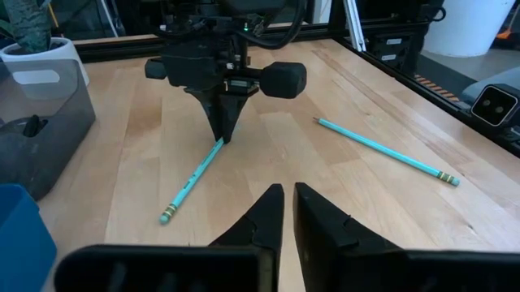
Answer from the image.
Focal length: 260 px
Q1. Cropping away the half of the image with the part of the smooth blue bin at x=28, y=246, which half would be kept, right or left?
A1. Right.

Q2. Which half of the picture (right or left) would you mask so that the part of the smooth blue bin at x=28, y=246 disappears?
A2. Left.

